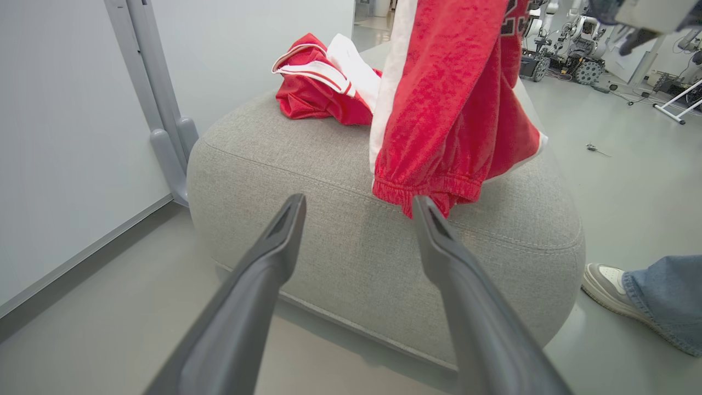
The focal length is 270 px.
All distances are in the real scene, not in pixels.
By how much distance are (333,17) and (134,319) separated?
109.3 centimetres

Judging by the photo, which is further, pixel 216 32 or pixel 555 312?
pixel 216 32

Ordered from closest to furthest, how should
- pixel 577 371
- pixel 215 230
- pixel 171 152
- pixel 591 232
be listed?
pixel 215 230 → pixel 577 371 → pixel 171 152 → pixel 591 232

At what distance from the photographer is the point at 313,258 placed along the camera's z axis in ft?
1.102

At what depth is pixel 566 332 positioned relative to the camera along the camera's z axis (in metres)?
0.517

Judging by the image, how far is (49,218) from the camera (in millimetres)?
426

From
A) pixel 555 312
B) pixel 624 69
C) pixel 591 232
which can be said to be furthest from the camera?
pixel 624 69

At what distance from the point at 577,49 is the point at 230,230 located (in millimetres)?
3252

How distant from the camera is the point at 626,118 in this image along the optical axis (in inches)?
74.84

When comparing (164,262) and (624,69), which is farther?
(624,69)

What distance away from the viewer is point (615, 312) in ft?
1.821

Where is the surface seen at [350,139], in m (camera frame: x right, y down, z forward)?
(0.002, -0.069, 0.364)

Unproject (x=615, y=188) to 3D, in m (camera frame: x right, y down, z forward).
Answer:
(1.105, -0.010, 1.079)

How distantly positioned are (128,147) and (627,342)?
105.8cm

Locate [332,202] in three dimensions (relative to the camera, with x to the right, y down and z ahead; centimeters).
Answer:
(-1.9, 1.4, 31.3)

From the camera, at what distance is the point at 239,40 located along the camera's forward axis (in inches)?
26.48

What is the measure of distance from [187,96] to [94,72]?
0.183 meters

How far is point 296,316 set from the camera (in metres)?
0.471

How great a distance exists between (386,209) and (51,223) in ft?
1.838

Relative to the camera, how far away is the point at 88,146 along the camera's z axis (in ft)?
1.478

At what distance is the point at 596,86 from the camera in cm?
239.9

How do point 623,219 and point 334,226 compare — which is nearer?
point 334,226

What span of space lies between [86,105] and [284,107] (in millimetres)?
345
